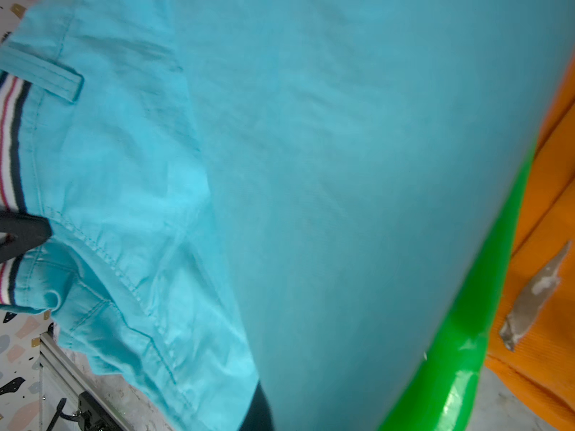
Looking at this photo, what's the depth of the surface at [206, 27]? The surface at [206, 27] sits about 5.8 in away.
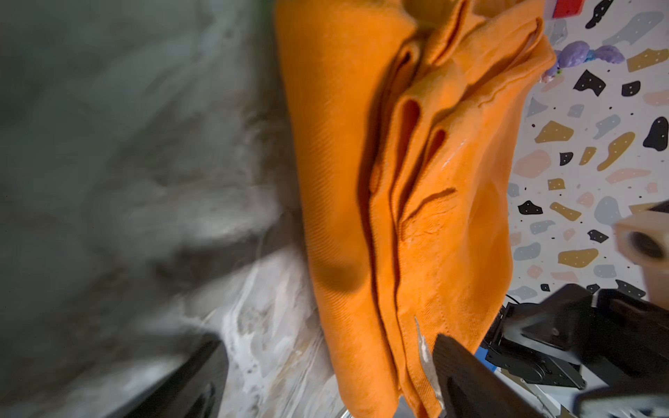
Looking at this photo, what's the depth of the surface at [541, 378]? The surface at [541, 378] sits about 11.1 in away.
